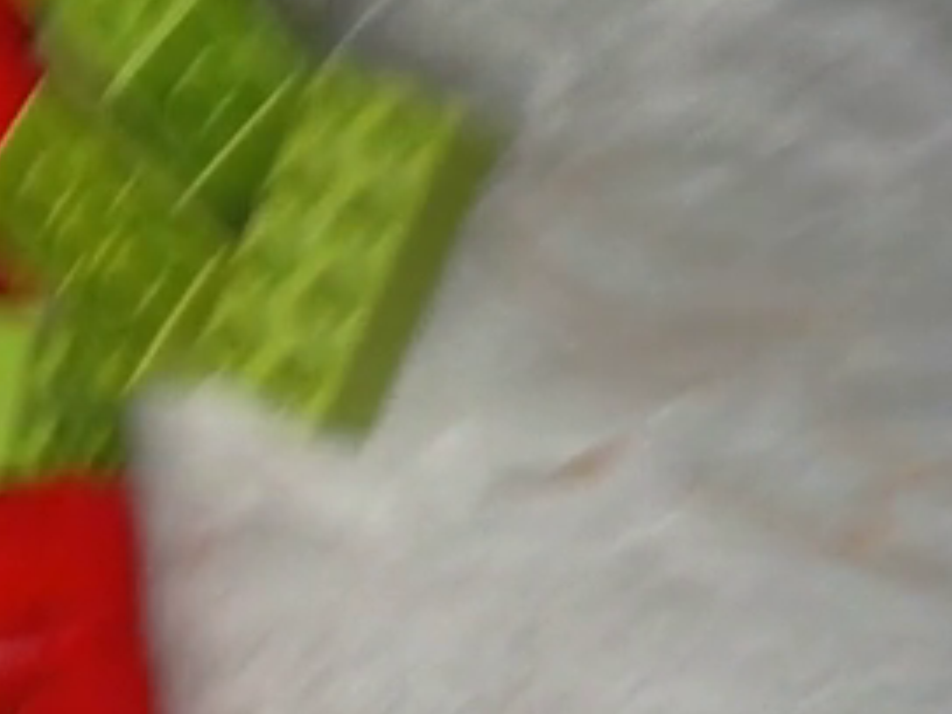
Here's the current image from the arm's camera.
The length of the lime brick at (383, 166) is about 2.4 in.
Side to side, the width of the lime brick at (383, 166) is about 1.4 in.
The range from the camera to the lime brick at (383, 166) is 9.7 in.
